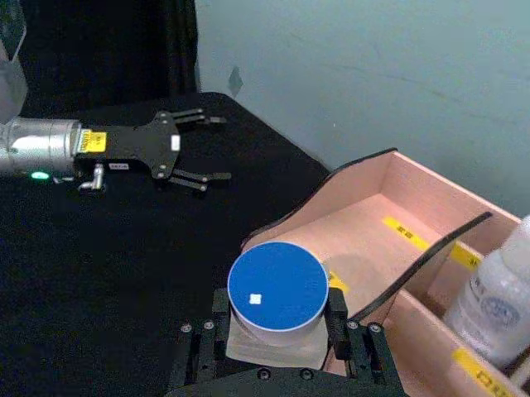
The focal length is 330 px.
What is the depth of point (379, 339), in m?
0.13
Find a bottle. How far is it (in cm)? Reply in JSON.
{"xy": [489, 313], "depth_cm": 19.0}
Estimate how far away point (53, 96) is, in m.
0.77
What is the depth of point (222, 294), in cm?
15.1
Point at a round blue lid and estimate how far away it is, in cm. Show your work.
Pixel: (277, 280)
Opposite edges: (228, 286), (327, 286)
Size in the image = 327 - 228 = 99 px
Actual size ≈ 4.5 cm
Depth = focal length × actual size / size in the image = 330 × 4.5 / 99 = 15.0 cm
